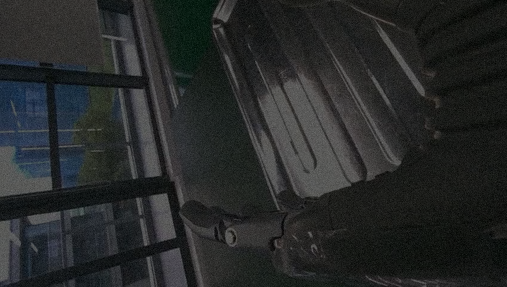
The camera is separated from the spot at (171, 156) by 2.71 m.
